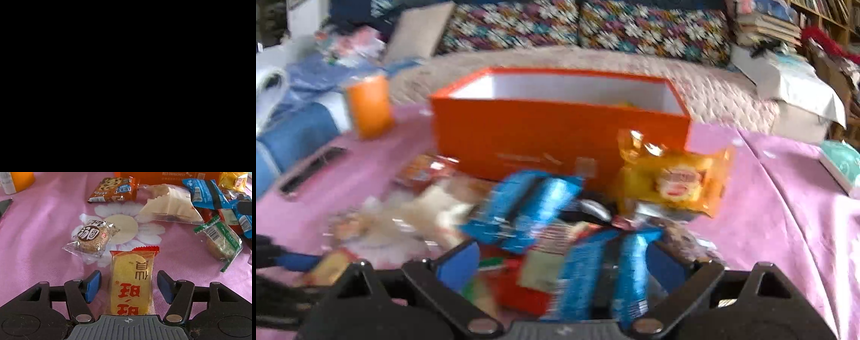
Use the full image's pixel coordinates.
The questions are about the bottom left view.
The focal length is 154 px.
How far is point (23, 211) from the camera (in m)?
0.241
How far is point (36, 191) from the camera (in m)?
0.294
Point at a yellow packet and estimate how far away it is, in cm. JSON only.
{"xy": [232, 178], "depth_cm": 27.0}
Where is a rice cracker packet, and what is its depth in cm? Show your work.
Position in the image: (132, 281)
Edges: (110, 280), (152, 282)
Span in pixels = √((152 − 110)² + (282 − 280)²) = 42 px
True span ≈ 3.8 cm
Depth = focal length × true span ÷ span in pixels = 154 × 3.8 ÷ 42 = 13.9 cm
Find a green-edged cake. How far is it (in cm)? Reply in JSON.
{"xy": [222, 240], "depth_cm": 18.4}
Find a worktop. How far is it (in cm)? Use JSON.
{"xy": [24, 269], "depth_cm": 15.9}
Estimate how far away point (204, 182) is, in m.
0.242
